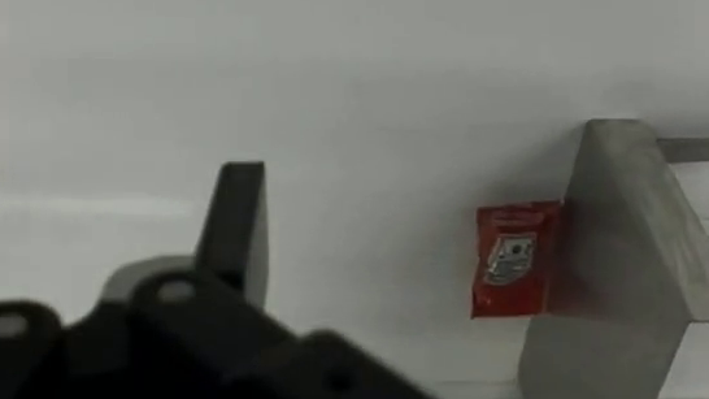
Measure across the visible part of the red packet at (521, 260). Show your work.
Actual span: about 3.3 cm
Edge pixels: (479, 257), (549, 262)
Apparent span = sqrt((549 - 479)^2 + (262 - 257)^2) = 70 px
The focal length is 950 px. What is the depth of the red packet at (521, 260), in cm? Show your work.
Distance from the camera = focal length * actual span / apparent span = 950 * 3.3 / 70 = 44.8 cm
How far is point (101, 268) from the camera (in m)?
0.429
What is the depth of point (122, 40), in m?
0.360
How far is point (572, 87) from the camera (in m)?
0.391
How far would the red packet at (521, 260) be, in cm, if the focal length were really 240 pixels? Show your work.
Distance from the camera = focal length * actual span / apparent span = 240 * 3.3 / 70 = 11.3 cm
